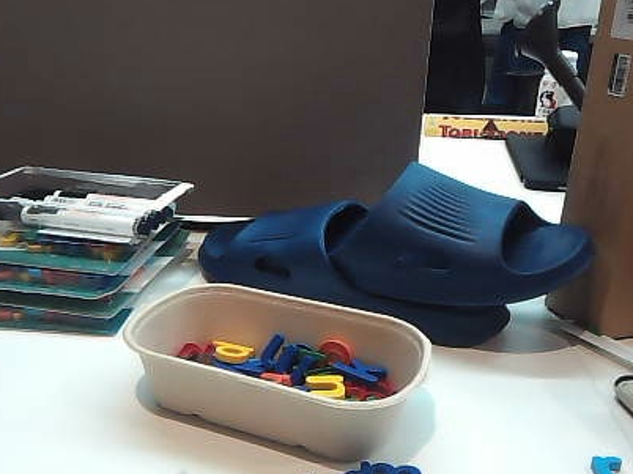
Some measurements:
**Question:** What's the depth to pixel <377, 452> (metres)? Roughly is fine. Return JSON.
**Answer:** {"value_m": 0.42}

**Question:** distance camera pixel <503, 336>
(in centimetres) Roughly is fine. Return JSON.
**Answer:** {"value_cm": 57}

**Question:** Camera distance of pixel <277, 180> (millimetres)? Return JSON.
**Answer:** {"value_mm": 730}

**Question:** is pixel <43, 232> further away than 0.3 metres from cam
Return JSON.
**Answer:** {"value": true}

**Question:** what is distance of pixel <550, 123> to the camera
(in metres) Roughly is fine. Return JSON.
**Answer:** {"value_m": 1.08}

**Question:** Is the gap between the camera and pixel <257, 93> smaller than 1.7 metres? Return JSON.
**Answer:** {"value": true}

